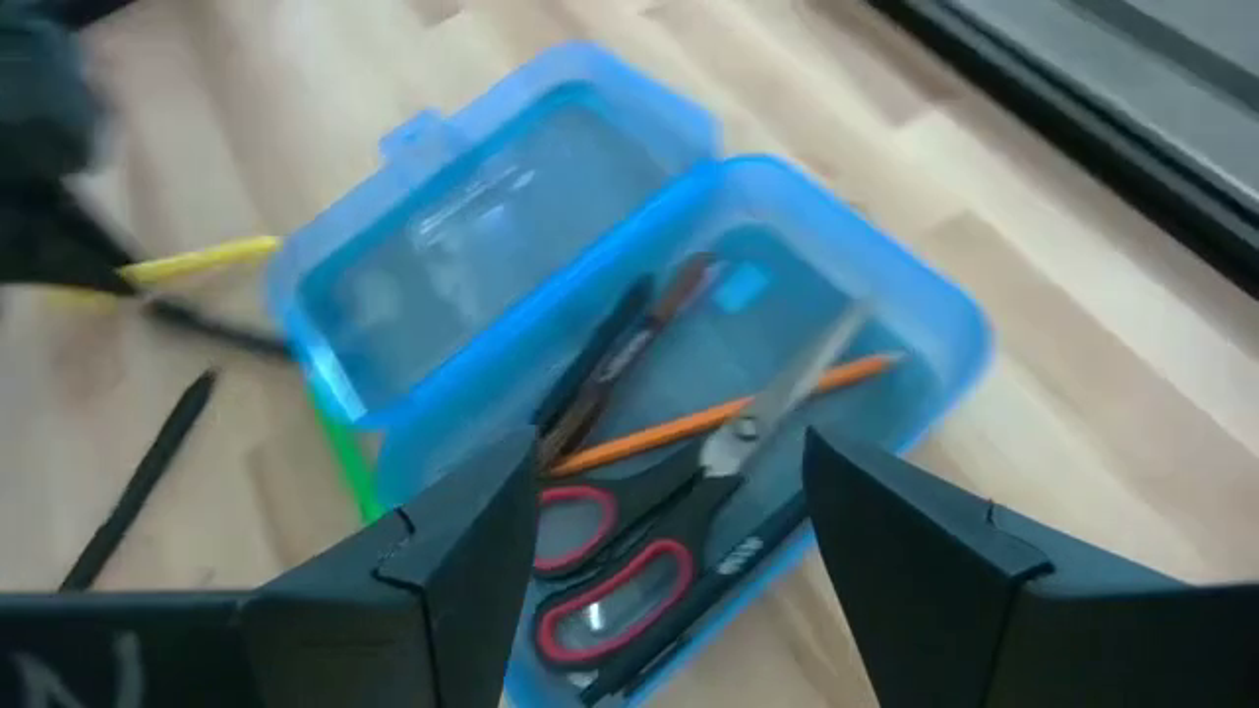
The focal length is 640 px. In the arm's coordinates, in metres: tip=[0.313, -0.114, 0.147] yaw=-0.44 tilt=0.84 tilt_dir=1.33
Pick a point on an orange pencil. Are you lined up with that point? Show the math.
Orange pencil: at (669, 433)
Where the gripper would land if lowered straight down: (737, 573)
Offset right in the picture ~ -0.024 m
Offset up in the picture ~ 0.056 m
Picture right, in the arm's axes = (cos(yaw), sin(yaw)) = (cos(-0.44), sin(-0.44)) = (0.905, -0.426)
Picture up, in the arm's axes = (-sin(yaw), cos(yaw)) = (0.426, 0.905)
Move = offset right * picture right + offset up * picture up = -0.024 * (0.905, -0.426) + 0.056 * (0.426, 0.905) = (0.002, 0.061) m
Target = tip + move = (0.313, -0.114) + (0.002, 0.061) = (0.315, -0.053) m
Distance to move = sqrt(0.002**2 + 0.061**2) = 0.061 m
Lined up (within 0.02 m)? 0.061 >= 0.02, so no
